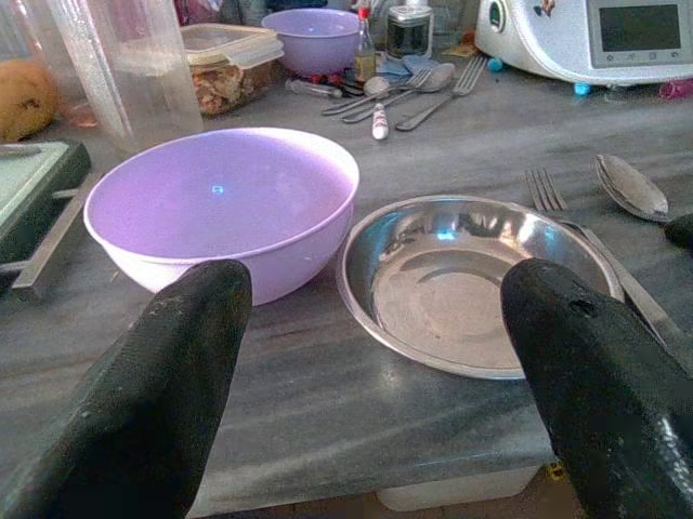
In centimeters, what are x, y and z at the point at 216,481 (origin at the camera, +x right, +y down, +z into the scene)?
(-5.1, 8.9, 16.9)

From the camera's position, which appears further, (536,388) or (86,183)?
(86,183)

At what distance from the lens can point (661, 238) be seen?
28.1 cm

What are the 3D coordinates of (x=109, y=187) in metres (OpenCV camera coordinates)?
(-0.129, -0.037, 0.235)

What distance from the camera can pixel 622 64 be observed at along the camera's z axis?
1.565ft

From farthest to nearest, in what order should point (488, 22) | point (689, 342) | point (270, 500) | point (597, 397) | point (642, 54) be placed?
point (488, 22) > point (642, 54) > point (689, 342) > point (270, 500) > point (597, 397)

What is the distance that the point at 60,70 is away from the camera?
1.453 ft

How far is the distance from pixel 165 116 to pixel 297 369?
0.272 meters

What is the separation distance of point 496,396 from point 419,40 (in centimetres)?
55.2

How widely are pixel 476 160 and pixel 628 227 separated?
13.2 centimetres

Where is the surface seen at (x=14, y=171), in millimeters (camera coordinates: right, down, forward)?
(-264, -67, 344)

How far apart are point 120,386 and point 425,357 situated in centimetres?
13.7

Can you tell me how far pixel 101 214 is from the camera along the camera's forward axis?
218mm

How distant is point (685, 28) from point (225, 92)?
0.512 metres

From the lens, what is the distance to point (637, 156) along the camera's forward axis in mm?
377

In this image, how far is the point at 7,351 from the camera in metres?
0.222

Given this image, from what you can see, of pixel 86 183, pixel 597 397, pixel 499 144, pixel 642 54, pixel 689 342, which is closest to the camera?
pixel 597 397

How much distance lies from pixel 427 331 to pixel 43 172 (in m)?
0.321

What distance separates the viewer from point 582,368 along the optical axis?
0.228 ft

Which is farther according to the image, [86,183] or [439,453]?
[86,183]

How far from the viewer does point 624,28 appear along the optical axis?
47.9cm

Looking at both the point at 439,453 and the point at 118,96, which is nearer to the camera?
the point at 439,453

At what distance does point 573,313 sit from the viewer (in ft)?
0.245
